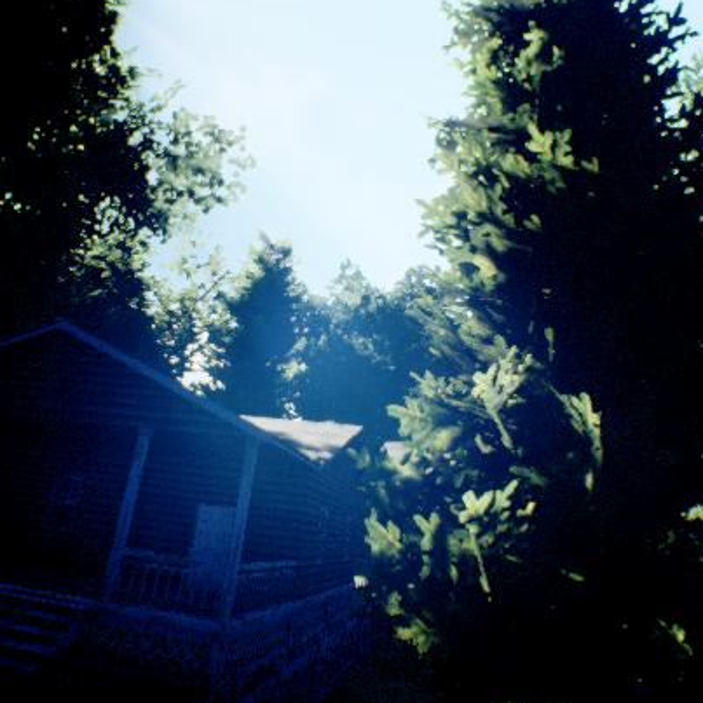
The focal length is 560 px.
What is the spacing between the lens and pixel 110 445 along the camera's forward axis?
55.5 feet

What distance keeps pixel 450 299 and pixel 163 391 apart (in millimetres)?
6918

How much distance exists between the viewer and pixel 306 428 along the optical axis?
20.7 metres

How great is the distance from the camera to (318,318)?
6524cm

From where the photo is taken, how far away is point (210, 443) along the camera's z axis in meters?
13.7

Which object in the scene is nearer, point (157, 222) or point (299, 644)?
point (299, 644)

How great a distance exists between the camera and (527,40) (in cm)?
933

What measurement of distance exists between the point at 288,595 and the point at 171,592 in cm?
299

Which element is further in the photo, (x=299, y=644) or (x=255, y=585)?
(x=255, y=585)

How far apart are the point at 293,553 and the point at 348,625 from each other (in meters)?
3.47

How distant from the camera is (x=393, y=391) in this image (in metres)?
58.4

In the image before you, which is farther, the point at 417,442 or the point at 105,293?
the point at 105,293

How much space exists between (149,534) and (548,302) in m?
13.8

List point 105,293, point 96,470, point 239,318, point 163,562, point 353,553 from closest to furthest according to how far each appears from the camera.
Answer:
point 163,562, point 96,470, point 353,553, point 105,293, point 239,318

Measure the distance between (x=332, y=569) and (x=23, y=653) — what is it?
11.1 m

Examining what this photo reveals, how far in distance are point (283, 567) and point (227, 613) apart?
5.05 meters

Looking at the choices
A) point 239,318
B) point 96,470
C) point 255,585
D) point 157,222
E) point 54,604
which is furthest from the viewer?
point 239,318

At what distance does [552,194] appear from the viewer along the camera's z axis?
6.74 m

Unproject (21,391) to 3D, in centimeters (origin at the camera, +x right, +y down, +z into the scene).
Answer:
(-784, 92, 1299)

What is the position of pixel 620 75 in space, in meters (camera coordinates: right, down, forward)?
(4.21, -4.36, 8.64)

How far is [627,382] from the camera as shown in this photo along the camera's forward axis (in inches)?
291

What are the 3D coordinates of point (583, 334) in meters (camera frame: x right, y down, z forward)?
(2.87, -0.25, 7.14)

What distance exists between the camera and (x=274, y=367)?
137ft
